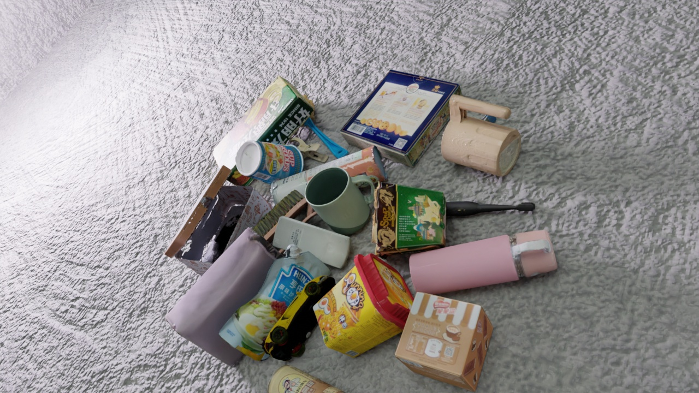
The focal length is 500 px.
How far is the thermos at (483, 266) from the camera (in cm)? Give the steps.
Edge pixels: (410, 278), (554, 249)
True size parallel to the image plane ≈ 20.7 cm
Size in pixels = √((554 − 410)² + (278 − 249)²) = 147 px
Depth = focal length × true size ÷ size in pixels = 500 × 20.7 ÷ 147 = 70.4 cm
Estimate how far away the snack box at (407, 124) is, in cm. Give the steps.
Edge pixels: (341, 134), (460, 88)
True size parallel to the image plane ≈ 25.1 cm
Size in pixels = √((460 − 341)² + (134 − 88)²) = 128 px
Depth = focal length × true size ÷ size in pixels = 500 × 25.1 ÷ 128 = 98.0 cm
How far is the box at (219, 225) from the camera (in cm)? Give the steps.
Edge pixels: (250, 186), (185, 265)
True size parallel to the image plane ≈ 19.6 cm
Size in pixels = √((250 − 185)² + (265 − 186)²) = 102 px
Depth = focal length × true size ÷ size in pixels = 500 × 19.6 ÷ 102 = 96.1 cm
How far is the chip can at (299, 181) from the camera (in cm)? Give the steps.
Edge pixels: (270, 187), (383, 163)
True size parallel to the image plane ≈ 21.9 cm
Size in pixels = √((383 − 270)² + (187 − 163)²) = 116 px
Depth = focal length × true size ÷ size in pixels = 500 × 21.9 ÷ 116 = 94.4 cm
